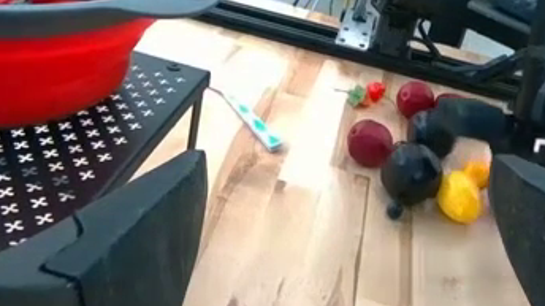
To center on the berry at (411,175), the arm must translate right.
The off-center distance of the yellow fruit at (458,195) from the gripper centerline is 13.3 centimeters right.
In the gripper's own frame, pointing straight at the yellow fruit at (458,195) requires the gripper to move down.
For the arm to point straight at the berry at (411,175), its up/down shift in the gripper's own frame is 18.7 centimeters down.
